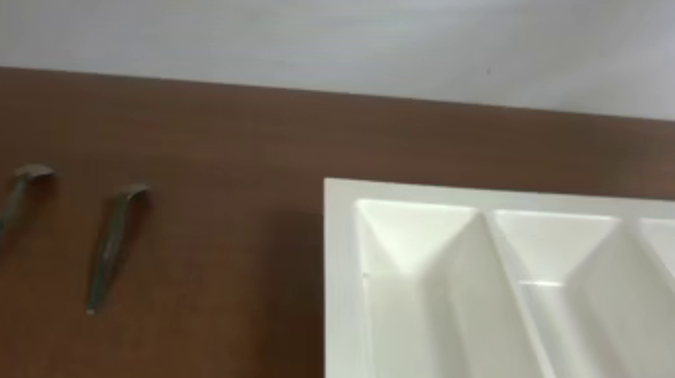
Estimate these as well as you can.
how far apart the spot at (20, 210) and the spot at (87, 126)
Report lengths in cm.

About 13.2 cm.

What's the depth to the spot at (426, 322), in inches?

About 13.9 in.

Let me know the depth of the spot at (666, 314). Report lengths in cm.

About 31.8 cm.

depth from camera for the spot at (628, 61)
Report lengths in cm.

About 61.1 cm.

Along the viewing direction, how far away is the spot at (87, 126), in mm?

About 520 mm.

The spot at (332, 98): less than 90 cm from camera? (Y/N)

Y.

